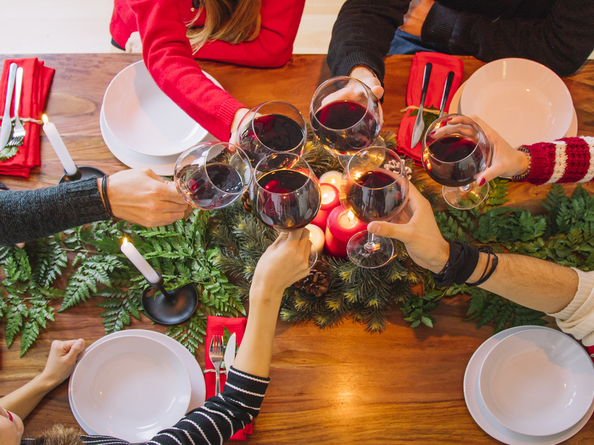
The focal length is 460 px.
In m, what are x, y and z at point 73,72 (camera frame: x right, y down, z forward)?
(-0.66, -0.44, 1.38)

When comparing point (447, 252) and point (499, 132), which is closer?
point (447, 252)

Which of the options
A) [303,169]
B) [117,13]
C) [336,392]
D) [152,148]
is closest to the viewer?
[303,169]

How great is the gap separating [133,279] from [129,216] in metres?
0.17

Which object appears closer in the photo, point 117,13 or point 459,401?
point 459,401

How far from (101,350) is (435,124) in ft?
3.09

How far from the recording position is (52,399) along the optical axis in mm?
1103

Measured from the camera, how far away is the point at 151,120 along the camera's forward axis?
4.41ft

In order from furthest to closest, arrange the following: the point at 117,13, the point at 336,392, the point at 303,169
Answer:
the point at 117,13
the point at 336,392
the point at 303,169

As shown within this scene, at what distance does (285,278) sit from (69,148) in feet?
2.49

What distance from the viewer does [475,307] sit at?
3.72ft

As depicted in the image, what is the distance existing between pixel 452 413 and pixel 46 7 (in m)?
3.08

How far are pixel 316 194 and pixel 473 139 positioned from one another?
42 cm

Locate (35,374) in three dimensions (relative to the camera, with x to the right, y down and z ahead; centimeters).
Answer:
(-63, 36, 111)

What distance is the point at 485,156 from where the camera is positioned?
40.6 inches

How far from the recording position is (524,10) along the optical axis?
1603 millimetres

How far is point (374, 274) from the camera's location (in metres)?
1.09

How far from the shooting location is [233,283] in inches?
46.2

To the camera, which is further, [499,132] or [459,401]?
[499,132]

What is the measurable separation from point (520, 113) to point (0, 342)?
1.49 metres

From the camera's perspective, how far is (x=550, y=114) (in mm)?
1286

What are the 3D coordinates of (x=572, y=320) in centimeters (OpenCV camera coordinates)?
(65, 23, 108)

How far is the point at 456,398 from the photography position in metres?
1.09
